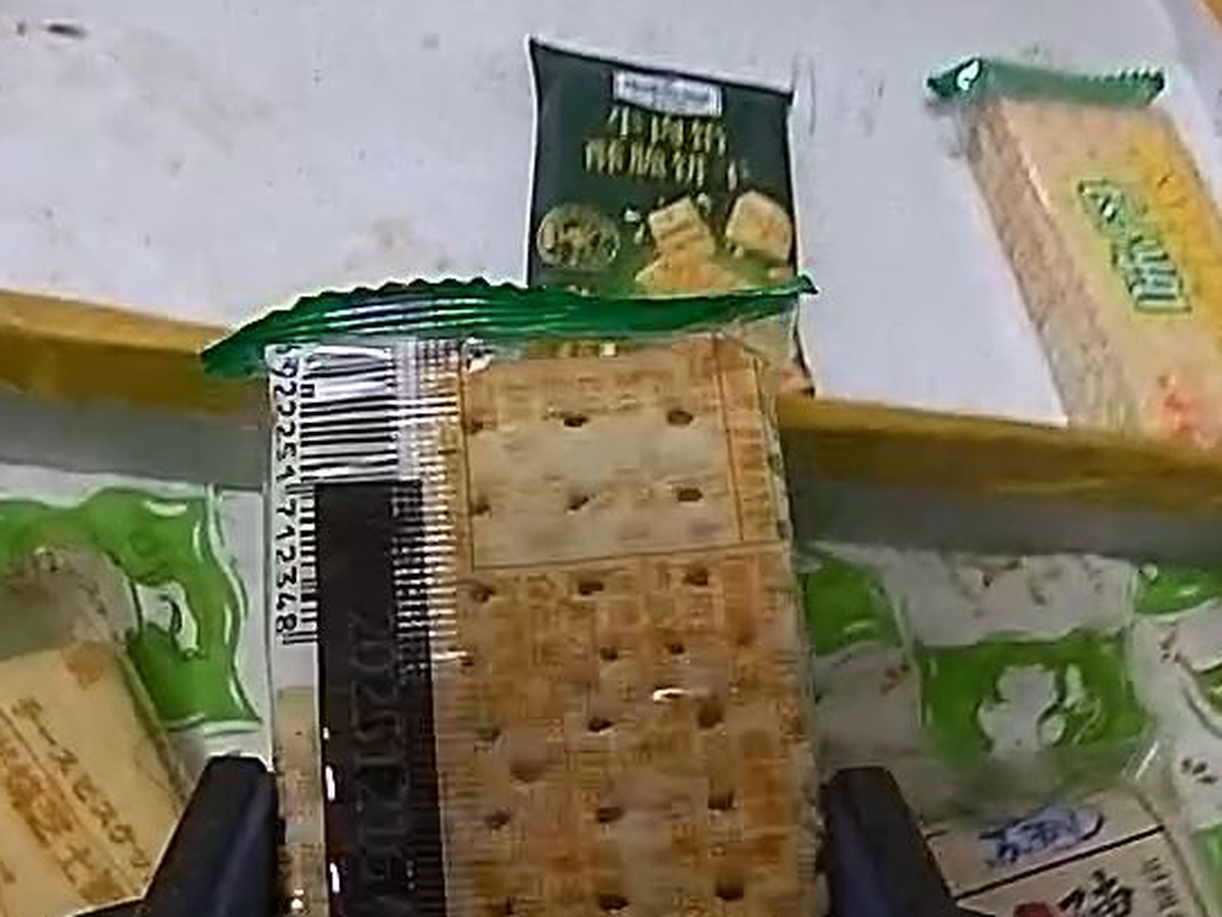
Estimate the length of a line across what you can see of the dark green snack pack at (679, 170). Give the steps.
Actual size ≈ 4.9 cm
Edge pixels: (533, 170), (791, 170)
Size in pixels = 791 − 533 = 258 px
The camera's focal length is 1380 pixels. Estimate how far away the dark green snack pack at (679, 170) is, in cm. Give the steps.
Distance = focal length × actual size ÷ size in pixels = 1380 × 4.9 ÷ 258 = 26.2 cm
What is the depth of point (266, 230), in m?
0.23
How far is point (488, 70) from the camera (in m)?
0.26
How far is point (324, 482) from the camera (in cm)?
12.2
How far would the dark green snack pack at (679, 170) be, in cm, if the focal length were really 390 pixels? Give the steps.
Distance = focal length × actual size ÷ size in pixels = 390 × 4.9 ÷ 258 = 7.4 cm
